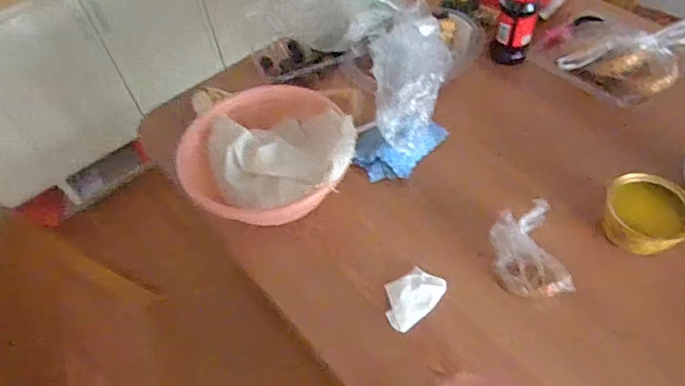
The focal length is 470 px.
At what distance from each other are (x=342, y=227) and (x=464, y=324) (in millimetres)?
202

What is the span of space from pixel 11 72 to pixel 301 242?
104.3cm

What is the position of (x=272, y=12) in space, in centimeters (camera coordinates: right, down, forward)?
(-11.7, -30.1, 78.7)

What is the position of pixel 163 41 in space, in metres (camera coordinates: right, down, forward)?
(-0.525, -0.443, 1.376)

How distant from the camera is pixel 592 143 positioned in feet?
2.378

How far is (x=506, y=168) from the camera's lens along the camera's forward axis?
0.673 meters

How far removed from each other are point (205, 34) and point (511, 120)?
3.372 ft

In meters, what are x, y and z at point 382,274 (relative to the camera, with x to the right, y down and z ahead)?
(0.053, 0.106, 0.612)

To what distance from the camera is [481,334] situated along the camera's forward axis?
565 millimetres

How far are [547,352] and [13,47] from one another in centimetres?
132.4

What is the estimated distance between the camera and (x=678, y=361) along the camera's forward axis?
1.715 feet

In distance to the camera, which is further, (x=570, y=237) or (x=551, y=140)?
(x=551, y=140)

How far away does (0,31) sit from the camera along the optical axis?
1.109m

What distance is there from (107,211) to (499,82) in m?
1.367

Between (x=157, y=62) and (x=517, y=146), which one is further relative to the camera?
(x=157, y=62)

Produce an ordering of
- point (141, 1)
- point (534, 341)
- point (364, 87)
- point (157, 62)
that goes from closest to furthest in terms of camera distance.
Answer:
1. point (534, 341)
2. point (364, 87)
3. point (141, 1)
4. point (157, 62)

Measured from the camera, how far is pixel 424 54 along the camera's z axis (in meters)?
0.612

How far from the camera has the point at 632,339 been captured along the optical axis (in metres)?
0.555

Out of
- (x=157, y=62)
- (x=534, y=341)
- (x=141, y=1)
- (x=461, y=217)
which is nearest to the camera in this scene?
(x=534, y=341)

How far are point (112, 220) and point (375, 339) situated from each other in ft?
4.491

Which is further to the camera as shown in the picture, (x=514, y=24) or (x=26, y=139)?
(x=26, y=139)

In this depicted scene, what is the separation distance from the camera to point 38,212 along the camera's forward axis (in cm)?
147.1

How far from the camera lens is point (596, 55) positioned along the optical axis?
2.370 feet
